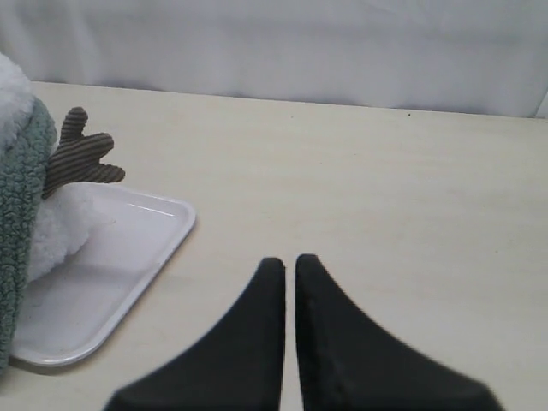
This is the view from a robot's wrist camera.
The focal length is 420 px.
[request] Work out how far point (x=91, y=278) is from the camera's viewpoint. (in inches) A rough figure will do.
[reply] 14
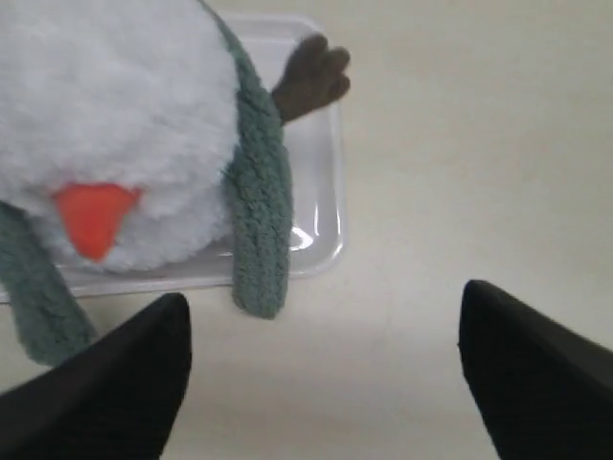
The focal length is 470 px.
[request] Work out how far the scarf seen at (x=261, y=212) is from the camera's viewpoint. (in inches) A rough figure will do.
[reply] 9
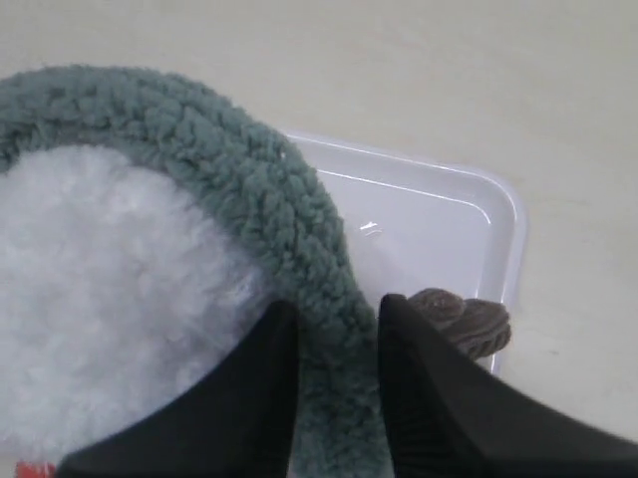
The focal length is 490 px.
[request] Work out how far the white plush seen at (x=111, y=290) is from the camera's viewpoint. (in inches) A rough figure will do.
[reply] 4
